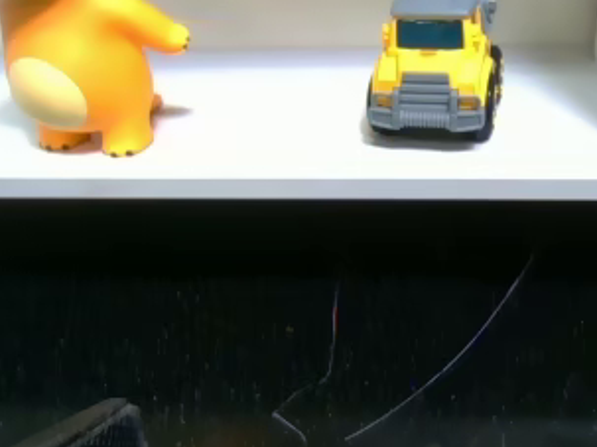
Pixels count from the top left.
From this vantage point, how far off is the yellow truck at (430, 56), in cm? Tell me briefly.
I'd say 30.5 cm.
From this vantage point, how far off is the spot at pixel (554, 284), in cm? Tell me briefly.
I'd say 36.4 cm.
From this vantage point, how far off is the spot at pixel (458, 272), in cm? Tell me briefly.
I'd say 38.7 cm.
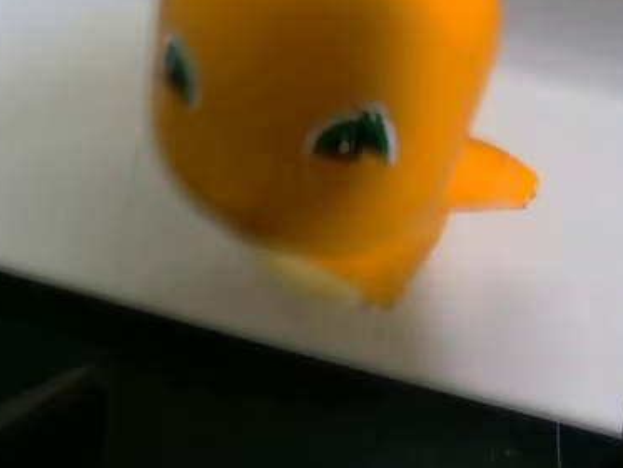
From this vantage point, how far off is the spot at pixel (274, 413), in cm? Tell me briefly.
I'd say 17.6 cm.
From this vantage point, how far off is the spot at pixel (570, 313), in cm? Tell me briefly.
I'd say 17.8 cm.
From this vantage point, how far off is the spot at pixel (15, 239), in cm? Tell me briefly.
I'd say 19.5 cm.
